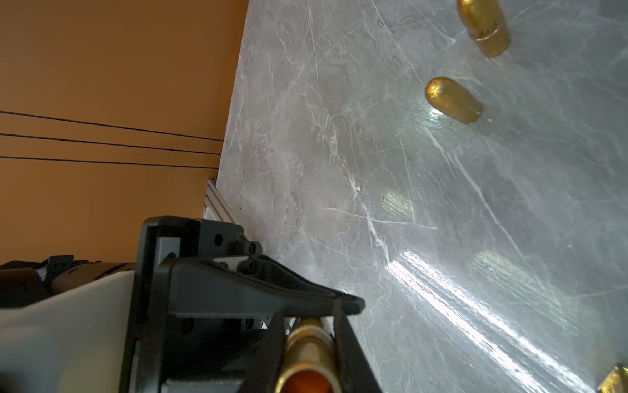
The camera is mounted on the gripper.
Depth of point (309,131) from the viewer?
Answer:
About 339 mm.
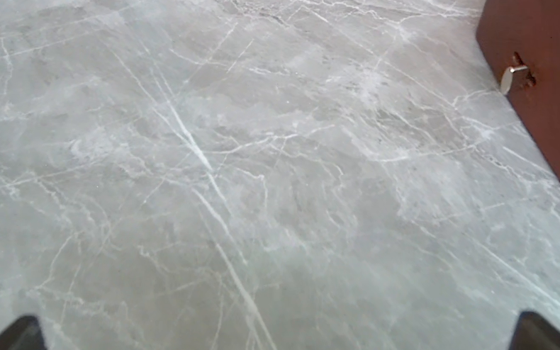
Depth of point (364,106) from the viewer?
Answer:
About 215 mm.
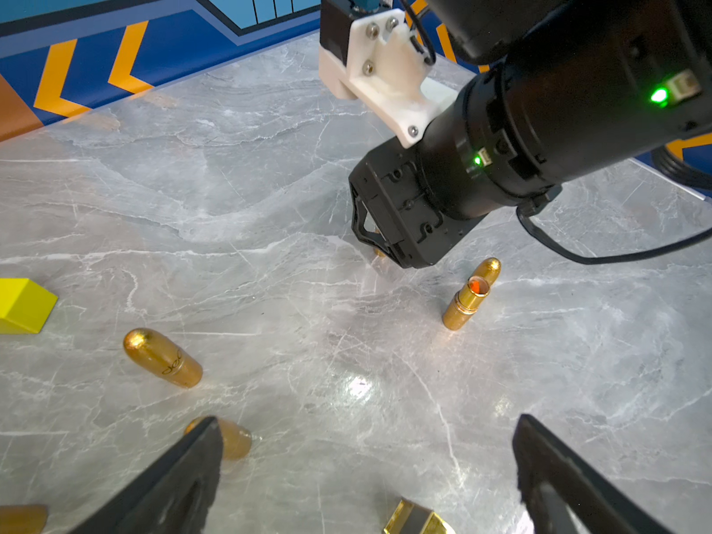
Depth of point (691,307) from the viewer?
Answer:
About 270 mm.
